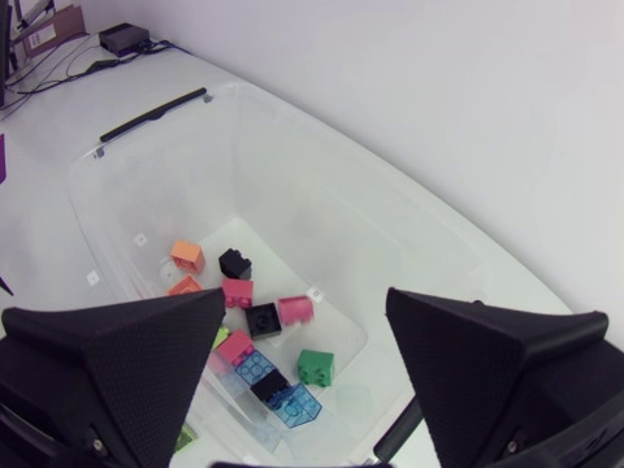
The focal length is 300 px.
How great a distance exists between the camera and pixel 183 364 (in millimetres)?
72

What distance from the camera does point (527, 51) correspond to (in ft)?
0.779

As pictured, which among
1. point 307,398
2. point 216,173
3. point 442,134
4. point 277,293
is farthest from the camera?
point 442,134

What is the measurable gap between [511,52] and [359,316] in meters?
0.373

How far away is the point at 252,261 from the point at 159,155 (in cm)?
16.7

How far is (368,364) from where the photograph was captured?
0.296 m

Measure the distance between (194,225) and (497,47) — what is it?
0.437 metres

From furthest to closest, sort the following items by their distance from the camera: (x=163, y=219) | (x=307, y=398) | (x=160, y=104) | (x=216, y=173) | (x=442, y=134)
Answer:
1. (x=160, y=104)
2. (x=442, y=134)
3. (x=216, y=173)
4. (x=163, y=219)
5. (x=307, y=398)

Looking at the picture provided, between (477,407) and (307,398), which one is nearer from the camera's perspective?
(477,407)

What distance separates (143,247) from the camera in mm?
276

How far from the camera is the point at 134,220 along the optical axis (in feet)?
0.816

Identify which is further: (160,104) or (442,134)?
(160,104)

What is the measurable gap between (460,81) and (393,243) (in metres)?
0.276

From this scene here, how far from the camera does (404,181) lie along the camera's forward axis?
1.531 feet

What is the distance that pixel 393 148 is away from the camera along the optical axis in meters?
0.476

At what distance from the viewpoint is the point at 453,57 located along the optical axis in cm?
31.2

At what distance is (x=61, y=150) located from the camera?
1.321 ft

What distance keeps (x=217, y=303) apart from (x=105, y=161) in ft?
0.596

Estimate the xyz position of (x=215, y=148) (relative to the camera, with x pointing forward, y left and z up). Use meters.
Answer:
(0.279, 0.098, 0.085)

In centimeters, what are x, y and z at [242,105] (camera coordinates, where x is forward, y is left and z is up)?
(25.7, 6.6, 12.1)

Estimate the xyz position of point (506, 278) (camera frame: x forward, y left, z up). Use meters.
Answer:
(0.385, -0.301, -0.073)

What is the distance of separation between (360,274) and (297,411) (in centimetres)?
13.5
